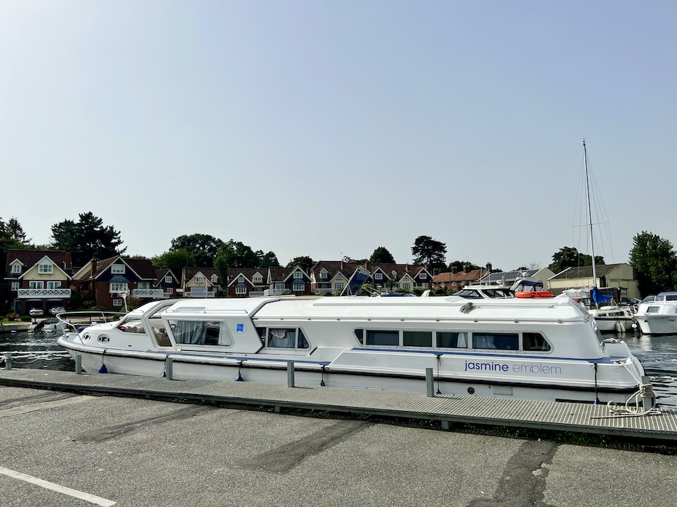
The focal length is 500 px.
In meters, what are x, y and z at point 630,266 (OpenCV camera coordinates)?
(42.81, 1.84, 72.56)

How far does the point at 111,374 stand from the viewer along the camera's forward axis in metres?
16.2

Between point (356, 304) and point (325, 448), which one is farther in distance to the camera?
point (356, 304)

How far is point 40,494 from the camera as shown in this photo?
630 cm

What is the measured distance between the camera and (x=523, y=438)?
8109mm

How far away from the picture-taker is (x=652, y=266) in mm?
67312

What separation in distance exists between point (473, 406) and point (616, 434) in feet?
8.02

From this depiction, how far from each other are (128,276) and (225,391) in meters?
67.3

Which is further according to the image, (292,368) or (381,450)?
(292,368)

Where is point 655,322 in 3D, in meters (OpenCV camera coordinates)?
(22.56, 4.94, 35.22)

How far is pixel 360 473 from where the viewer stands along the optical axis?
6.88 metres

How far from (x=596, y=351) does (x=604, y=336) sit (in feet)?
96.7

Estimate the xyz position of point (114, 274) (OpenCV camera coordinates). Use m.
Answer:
(-32.15, 3.05, 70.94)

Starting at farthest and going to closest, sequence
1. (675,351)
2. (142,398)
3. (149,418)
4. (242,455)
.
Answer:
(675,351) → (142,398) → (149,418) → (242,455)

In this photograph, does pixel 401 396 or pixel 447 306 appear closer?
pixel 401 396

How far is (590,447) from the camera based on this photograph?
757 cm

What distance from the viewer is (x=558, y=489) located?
20.3ft

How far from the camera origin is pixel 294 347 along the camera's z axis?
14.2m

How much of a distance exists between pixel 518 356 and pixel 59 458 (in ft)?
31.4

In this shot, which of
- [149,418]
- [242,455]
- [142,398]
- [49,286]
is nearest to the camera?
[242,455]

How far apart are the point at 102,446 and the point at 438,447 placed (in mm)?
5542

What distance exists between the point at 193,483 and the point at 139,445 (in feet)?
7.24

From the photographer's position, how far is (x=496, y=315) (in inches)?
483
